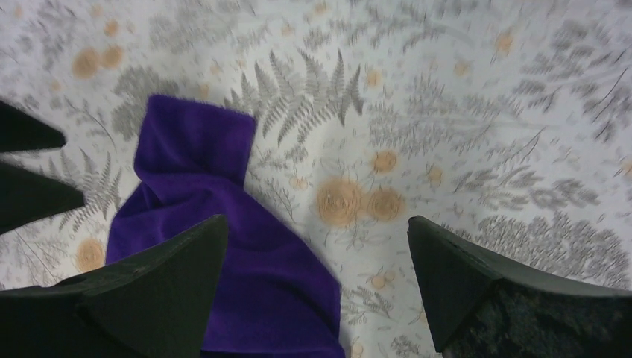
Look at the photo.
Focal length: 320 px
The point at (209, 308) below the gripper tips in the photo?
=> yes
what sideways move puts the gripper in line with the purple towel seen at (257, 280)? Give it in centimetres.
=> 5.1 to the left
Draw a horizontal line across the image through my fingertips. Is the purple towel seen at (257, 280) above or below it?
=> below
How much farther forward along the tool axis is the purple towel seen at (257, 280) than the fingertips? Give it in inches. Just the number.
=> 1.1
